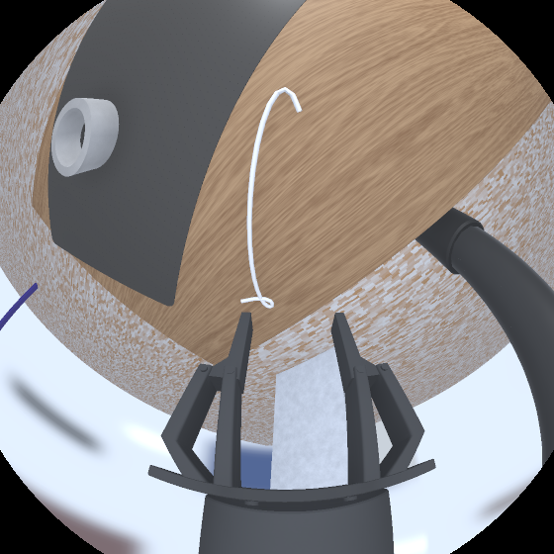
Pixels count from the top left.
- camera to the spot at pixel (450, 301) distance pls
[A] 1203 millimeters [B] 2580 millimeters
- A
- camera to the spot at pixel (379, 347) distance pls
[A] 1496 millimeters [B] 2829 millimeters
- A
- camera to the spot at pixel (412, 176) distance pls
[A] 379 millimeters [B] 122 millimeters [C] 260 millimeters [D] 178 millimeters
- D
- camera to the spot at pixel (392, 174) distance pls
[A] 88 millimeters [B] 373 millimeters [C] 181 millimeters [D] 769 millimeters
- C
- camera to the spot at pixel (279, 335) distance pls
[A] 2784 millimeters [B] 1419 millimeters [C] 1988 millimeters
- B
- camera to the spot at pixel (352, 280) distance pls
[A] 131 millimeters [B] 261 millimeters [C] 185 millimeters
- B
